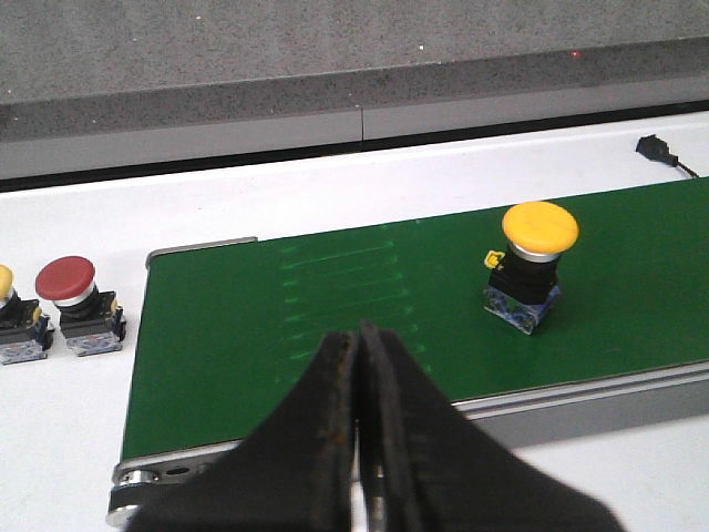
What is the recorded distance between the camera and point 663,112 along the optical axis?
1.992 feet

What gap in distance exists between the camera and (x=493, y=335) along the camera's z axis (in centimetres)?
32.8

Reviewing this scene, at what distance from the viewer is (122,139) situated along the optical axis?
1.765 feet

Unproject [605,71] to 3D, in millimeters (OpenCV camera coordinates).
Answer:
(253, -172, 554)

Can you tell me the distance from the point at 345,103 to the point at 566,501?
1.667ft

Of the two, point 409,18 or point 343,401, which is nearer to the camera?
point 343,401

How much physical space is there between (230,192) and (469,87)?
260mm

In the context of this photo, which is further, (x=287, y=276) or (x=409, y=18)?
(x=409, y=18)

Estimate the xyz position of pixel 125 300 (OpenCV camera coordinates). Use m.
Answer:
(-0.190, 0.049, 0.451)

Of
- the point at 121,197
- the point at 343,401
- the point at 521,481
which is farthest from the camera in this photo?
the point at 121,197

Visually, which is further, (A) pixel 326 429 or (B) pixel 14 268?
(B) pixel 14 268

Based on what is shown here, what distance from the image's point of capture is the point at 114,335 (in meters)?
0.405

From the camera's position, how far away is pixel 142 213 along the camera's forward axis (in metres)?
0.524

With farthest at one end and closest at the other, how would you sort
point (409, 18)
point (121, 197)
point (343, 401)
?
point (409, 18) > point (121, 197) > point (343, 401)

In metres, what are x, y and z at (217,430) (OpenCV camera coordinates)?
(-0.074, 0.102, 0.295)

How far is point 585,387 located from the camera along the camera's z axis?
1.006 ft

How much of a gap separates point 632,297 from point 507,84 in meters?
0.283

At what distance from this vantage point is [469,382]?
30.7cm

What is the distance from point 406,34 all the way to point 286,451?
1.798ft

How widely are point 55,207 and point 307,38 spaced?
301mm

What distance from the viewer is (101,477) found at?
348 mm

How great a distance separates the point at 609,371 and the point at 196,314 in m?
0.251

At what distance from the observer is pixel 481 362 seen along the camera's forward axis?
1.035 feet
